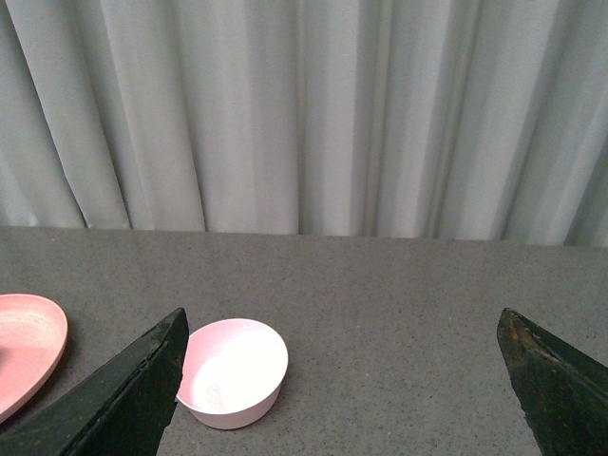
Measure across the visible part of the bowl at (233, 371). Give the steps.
Actual size ≈ 12.3 cm
Edges: (220, 429), (246, 319)
Apparent size = √((246 − 220)² + (429 − 319)²) = 113 px
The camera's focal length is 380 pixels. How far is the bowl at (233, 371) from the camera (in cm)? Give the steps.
Depth = focal length × actual size / apparent size = 380 × 12.3 / 113 = 41.4 cm
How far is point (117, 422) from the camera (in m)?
0.071
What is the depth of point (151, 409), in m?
0.082
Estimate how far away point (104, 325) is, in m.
0.507
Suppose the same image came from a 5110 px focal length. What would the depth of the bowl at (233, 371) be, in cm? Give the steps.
Depth = focal length × actual size / apparent size = 5110 × 12.3 / 113 = 556.2 cm
